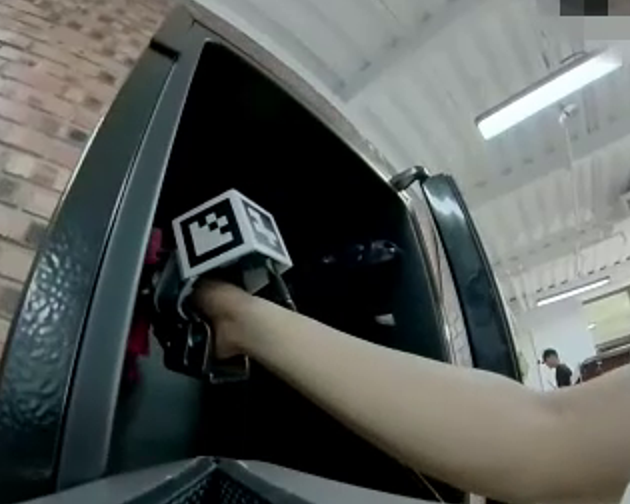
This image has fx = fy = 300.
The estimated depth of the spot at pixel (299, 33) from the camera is 174 cm.
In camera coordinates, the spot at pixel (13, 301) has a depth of 27 cm.
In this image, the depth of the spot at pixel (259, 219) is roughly 26 cm.
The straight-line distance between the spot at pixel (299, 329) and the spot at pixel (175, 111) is 18 cm.
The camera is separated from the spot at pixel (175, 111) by 14 cm.
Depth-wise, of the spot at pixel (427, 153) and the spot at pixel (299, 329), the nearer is the spot at pixel (299, 329).
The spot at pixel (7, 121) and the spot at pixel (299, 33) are 183 cm apart.
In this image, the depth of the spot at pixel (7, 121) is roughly 35 cm.
